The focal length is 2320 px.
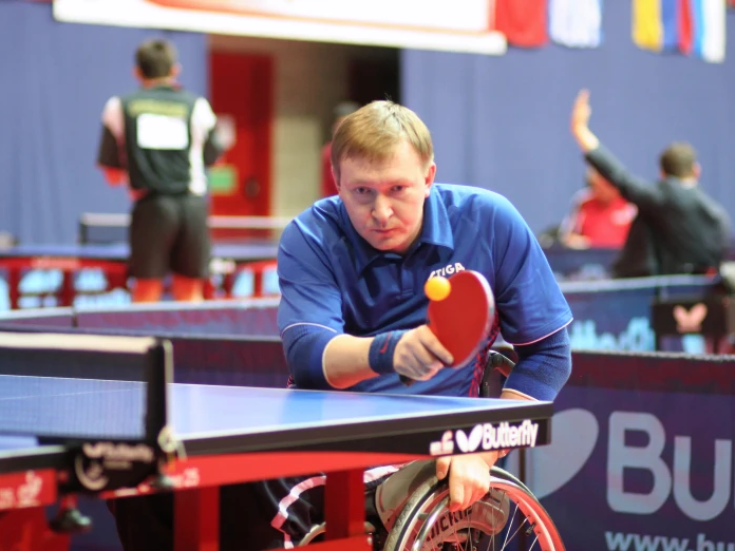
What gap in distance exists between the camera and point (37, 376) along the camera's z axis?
4973mm

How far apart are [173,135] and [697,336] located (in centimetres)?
305

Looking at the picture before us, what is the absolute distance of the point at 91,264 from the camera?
13.8 meters

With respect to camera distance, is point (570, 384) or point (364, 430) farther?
point (570, 384)

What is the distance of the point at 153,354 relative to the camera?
298 centimetres

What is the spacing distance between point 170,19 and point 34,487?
18083mm

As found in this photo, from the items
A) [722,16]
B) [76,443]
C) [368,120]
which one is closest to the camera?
[76,443]

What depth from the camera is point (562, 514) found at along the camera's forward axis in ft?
22.1

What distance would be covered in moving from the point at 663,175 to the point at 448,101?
10837 mm

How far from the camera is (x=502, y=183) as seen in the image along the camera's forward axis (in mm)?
26342

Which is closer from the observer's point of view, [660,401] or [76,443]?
[76,443]

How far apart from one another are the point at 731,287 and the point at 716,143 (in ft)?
54.7

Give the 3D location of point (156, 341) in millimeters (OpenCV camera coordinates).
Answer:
(-276, 87, 3043)

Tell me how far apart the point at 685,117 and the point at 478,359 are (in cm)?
2474

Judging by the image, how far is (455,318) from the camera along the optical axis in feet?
11.5

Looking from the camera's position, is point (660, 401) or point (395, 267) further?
point (660, 401)

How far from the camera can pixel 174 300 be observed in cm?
1334

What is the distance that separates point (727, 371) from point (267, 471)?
3.44 meters

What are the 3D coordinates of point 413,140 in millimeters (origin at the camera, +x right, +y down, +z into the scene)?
(84, -246, 4238)

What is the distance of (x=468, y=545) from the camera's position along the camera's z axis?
438 cm

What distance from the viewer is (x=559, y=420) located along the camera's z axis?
6.81m

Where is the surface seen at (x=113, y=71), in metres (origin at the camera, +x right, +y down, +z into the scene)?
(-2.27, -1.82, 20.71)

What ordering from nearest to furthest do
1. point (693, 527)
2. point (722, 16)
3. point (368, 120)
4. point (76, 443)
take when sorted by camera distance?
point (76, 443), point (368, 120), point (693, 527), point (722, 16)
